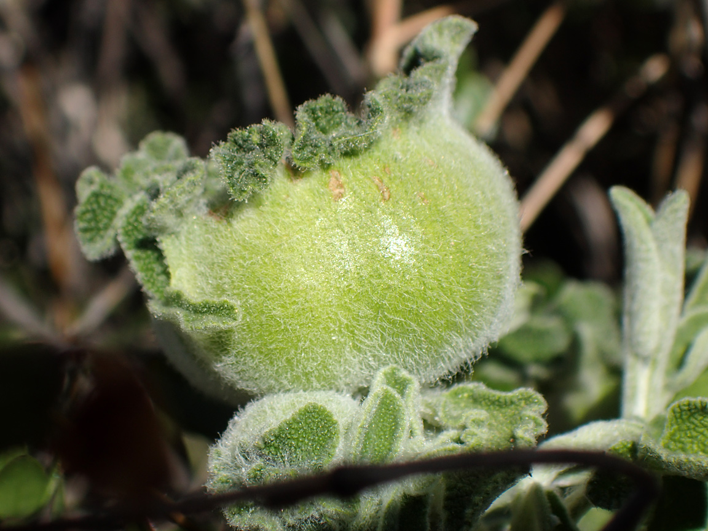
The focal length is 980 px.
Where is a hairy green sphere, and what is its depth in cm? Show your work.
Position in the image: (329, 240)
Endpoints: (94, 254), (512, 194)
Apparent size = sqrt((512 - 94)^2 + (254 - 194)^2) = 422 px
Real size ≈ 2.3 cm
Distance = focal length * real size / apparent size = 980 * 2.3 / 422 = 5.3 cm
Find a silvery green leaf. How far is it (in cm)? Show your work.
Position in the image: (651, 295)
Endpoints: (646, 418), (670, 195)
Apparent size = sqrt((670 - 646)^2 + (418 - 195)^2) = 224 px
Real size ≈ 1.5 cm
Distance = focal length * real size / apparent size = 980 * 1.5 / 224 = 6.6 cm
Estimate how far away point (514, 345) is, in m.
0.070
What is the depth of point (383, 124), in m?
0.054
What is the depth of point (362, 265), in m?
0.052
